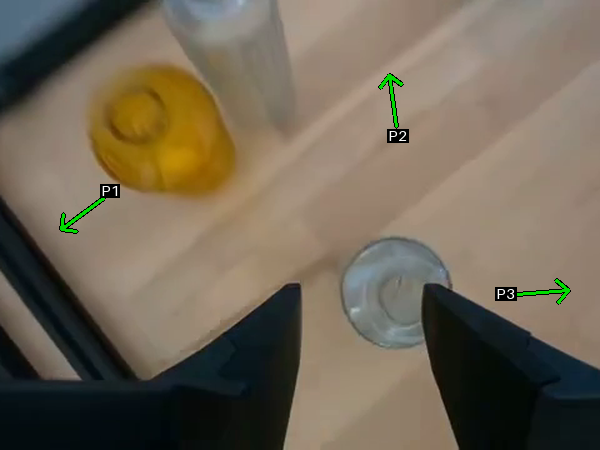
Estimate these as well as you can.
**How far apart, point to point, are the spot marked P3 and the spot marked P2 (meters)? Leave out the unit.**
0.207

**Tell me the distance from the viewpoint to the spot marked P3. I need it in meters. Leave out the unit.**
0.284

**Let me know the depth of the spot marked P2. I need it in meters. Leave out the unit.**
0.300

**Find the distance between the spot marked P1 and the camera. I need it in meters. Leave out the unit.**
0.306

